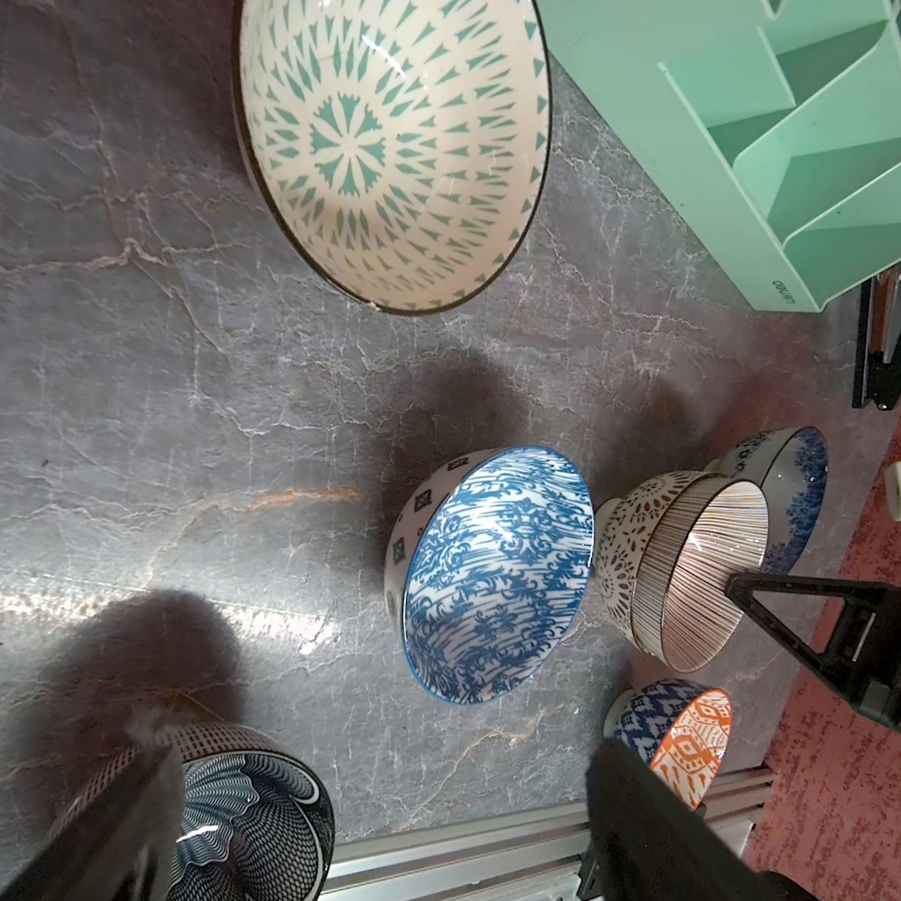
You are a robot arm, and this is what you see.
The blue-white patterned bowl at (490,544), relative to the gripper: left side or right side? I'd say right.
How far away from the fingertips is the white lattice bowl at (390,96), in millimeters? Distance is 220 mm.
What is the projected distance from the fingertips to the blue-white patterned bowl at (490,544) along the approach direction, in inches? The blue-white patterned bowl at (490,544): 7.2 in.
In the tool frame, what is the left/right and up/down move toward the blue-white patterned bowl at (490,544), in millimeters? Move 60 mm to the right and 80 mm down.
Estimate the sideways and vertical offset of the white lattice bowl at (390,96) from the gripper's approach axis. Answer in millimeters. The alignment correction needed for the white lattice bowl at (390,96) in the gripper's frame is 3 mm to the right and 116 mm up.
